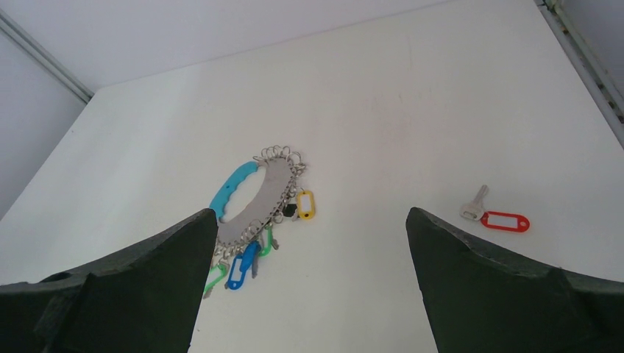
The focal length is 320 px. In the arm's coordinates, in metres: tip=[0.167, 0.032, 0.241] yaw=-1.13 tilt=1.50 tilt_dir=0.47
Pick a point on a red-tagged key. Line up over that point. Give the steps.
Red-tagged key: pixel (510, 222)
Spot straight below the gripper: (382, 316)
Offset right in the picture: about 0.155 m
Offset up in the picture: about 0.089 m
Picture right, in the arm's axes = (cos(yaw), sin(yaw)) = (cos(-1.13), sin(-1.13)) = (0.427, -0.904)
Picture up, in the arm's axes = (-sin(yaw), cos(yaw)) = (0.904, 0.427)
Move = offset right * picture right + offset up * picture up = 0.155 * (0.427, -0.904) + 0.089 * (0.904, 0.427) = (0.147, -0.102) m
Goal = tip + move = (0.167, 0.032) + (0.147, -0.102) = (0.314, -0.070) m
Distance to move = sqrt(0.147^2 + (-0.102)^2) = 0.179 m
Lined up before the move (within 0.02 m)? 0.179 >= 0.02, so no
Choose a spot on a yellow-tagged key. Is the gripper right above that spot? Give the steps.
Yellow-tagged key: pixel (306, 211)
Spot straight below the gripper: (382, 316)
Offset right in the picture: about -0.089 m
Offset up in the picture: about 0.144 m
Picture right, in the arm's axes = (cos(yaw), sin(yaw)) = (cos(-1.13), sin(-1.13)) = (0.427, -0.904)
Picture up, in the arm's axes = (-sin(yaw), cos(yaw)) = (0.904, 0.427)
Move = offset right * picture right + offset up * picture up = -0.089 * (0.427, -0.904) + 0.144 * (0.904, 0.427) = (0.092, 0.142) m
Goal = tip + move = (0.167, 0.032) + (0.092, 0.142) = (0.259, 0.174) m
Distance to move = sqrt(0.092^2 + 0.142^2) = 0.169 m
Lined up (within 0.02 m)? 0.169 >= 0.02, so no
